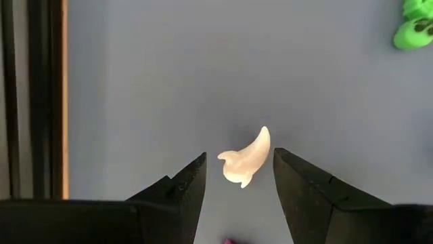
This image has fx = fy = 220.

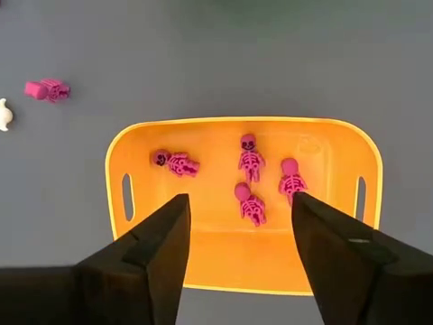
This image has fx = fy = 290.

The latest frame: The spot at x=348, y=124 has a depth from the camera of 0.15 m.
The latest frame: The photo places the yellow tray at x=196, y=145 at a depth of 0.22 m.
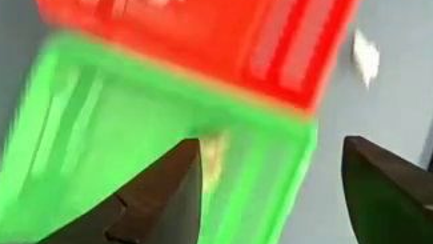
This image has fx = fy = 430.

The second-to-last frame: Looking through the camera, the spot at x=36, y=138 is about 0.24 m away.
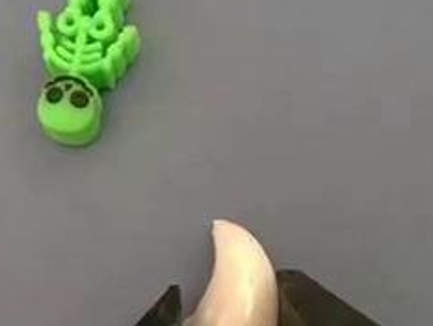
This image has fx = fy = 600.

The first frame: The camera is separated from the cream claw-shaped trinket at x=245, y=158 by 0.11 m.
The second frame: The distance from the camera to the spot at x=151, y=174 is 0.22 m.
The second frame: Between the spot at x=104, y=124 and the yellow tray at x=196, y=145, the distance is 0.08 m.
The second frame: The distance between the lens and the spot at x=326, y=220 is 0.08 m.
